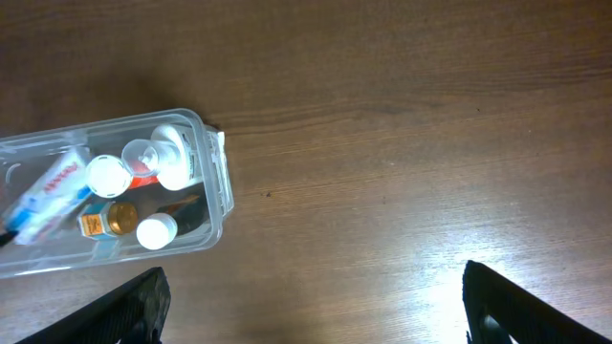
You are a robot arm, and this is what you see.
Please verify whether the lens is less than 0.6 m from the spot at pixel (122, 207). yep
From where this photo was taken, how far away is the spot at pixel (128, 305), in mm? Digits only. 75
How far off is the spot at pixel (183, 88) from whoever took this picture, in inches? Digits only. 14.9
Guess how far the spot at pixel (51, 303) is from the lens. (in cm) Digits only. 41.3
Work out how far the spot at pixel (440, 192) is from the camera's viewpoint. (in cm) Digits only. 37.8
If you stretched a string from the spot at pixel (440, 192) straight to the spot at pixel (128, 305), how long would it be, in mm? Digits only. 368
